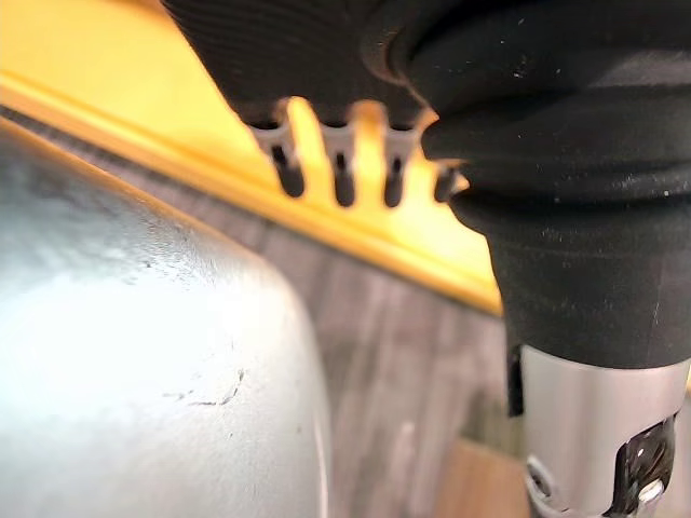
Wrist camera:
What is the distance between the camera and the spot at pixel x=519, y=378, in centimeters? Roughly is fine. 7
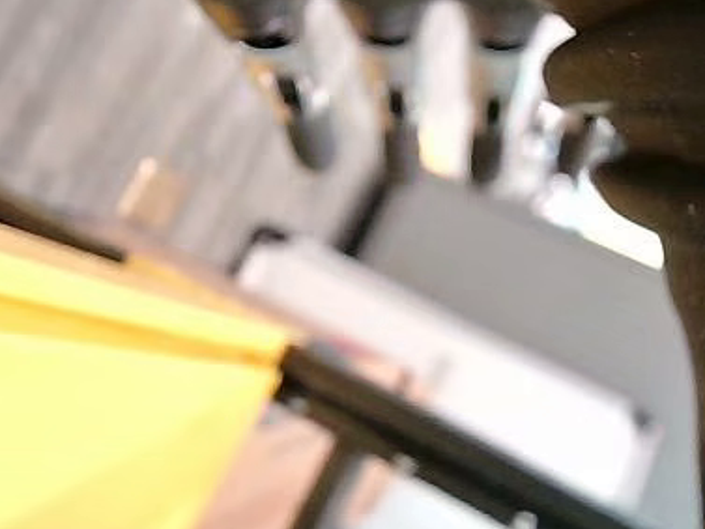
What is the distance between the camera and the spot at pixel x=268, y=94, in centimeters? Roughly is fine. 14
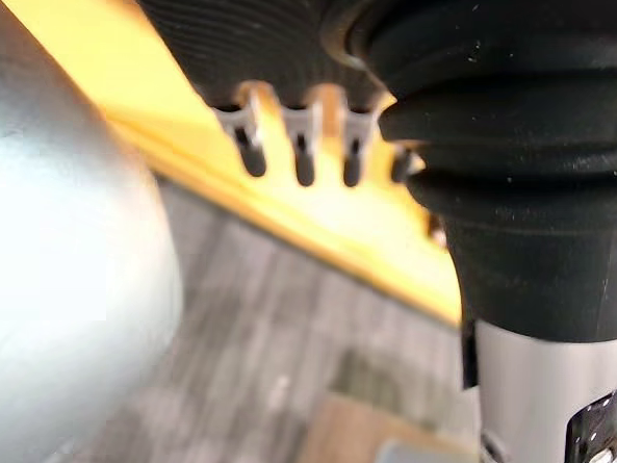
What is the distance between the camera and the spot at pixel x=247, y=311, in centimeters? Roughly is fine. 57
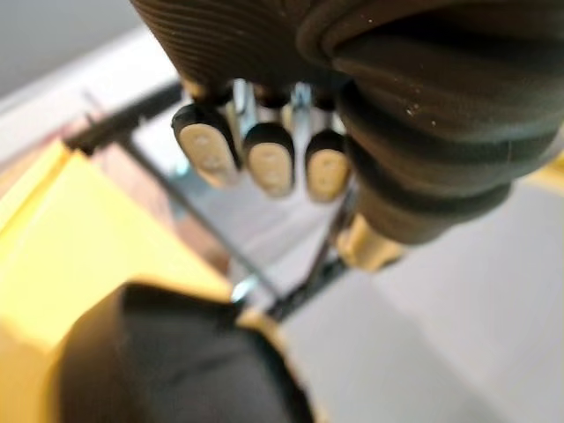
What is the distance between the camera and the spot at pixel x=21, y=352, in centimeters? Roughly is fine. 12
